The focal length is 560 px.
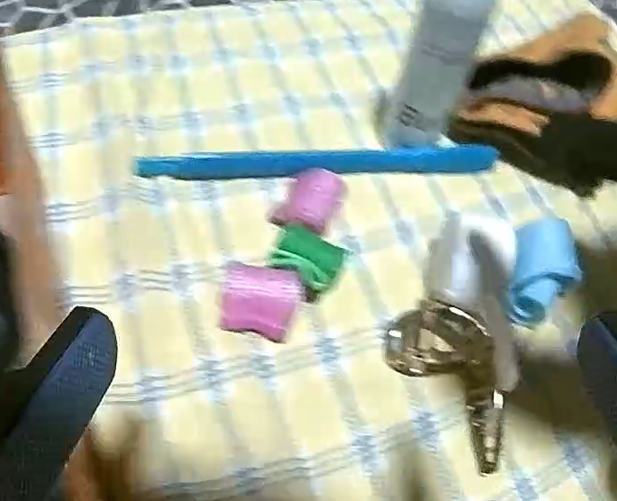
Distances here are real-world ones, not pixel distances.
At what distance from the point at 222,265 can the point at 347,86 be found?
14.1cm

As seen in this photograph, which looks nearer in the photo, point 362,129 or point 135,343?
point 135,343

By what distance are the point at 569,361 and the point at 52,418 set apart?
0.237 meters

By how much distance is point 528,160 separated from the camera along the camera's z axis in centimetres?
31.2

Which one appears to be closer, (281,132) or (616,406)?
(616,406)

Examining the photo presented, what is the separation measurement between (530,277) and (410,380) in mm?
72

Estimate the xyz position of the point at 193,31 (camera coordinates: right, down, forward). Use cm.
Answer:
(-7.5, -13.6, 32.8)

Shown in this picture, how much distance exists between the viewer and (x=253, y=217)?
0.270 m

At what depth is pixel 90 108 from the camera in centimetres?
28.2

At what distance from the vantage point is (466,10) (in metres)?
0.218

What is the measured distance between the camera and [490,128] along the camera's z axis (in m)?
0.297

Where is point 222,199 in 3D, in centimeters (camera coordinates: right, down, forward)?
(-4.2, -2.4, 27.2)

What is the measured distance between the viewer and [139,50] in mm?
312

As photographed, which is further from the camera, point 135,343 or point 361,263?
point 361,263

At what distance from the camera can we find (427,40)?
0.778ft

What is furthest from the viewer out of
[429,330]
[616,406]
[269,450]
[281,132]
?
[281,132]

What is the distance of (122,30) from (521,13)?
1.011 ft

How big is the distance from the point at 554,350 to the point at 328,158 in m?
0.150

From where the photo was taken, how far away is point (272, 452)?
21.2 cm

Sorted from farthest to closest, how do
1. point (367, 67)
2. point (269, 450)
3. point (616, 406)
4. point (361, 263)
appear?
point (367, 67) > point (361, 263) > point (269, 450) > point (616, 406)

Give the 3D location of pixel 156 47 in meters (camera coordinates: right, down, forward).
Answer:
(-0.095, -0.121, 0.316)

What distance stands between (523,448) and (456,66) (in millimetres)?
179

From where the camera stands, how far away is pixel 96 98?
286mm
